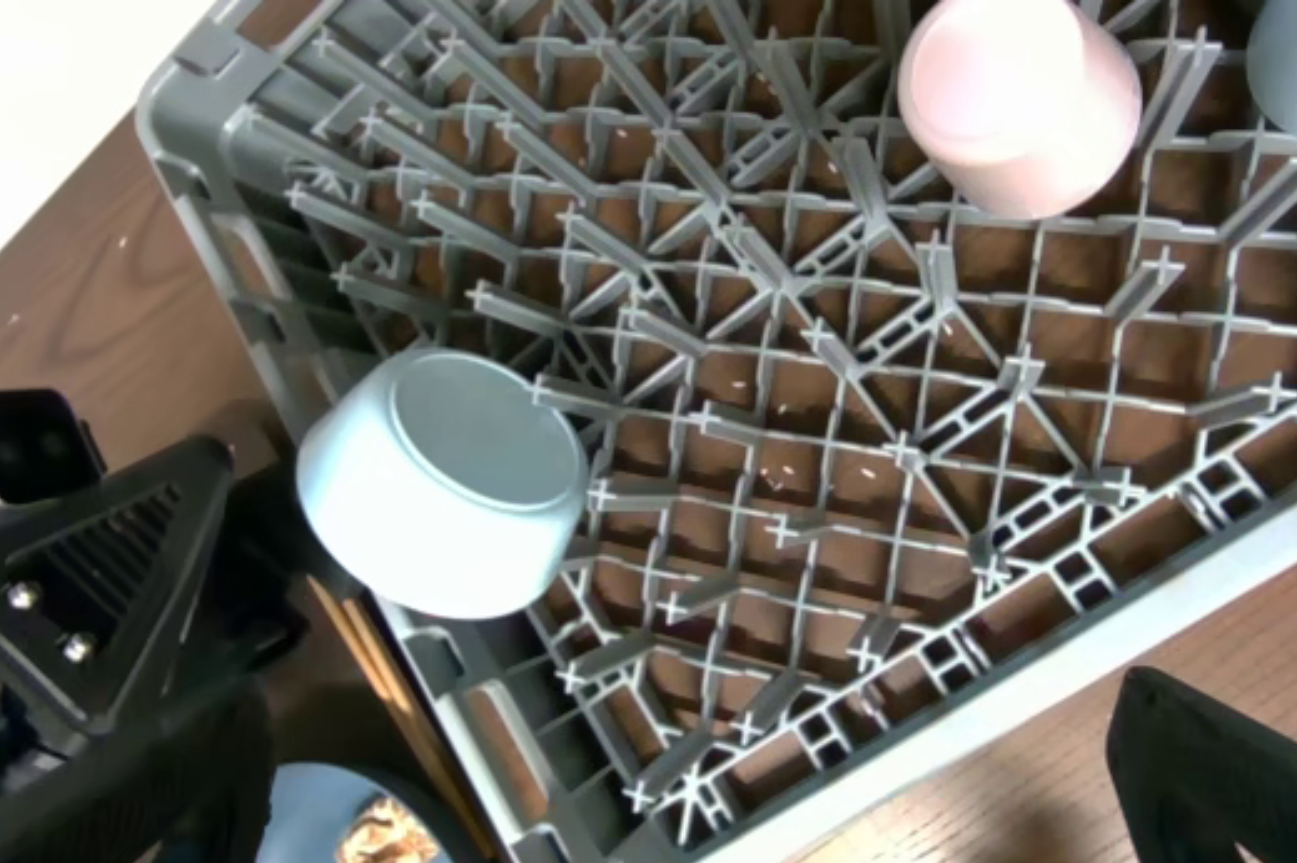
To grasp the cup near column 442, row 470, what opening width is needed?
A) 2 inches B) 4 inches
B) 4 inches
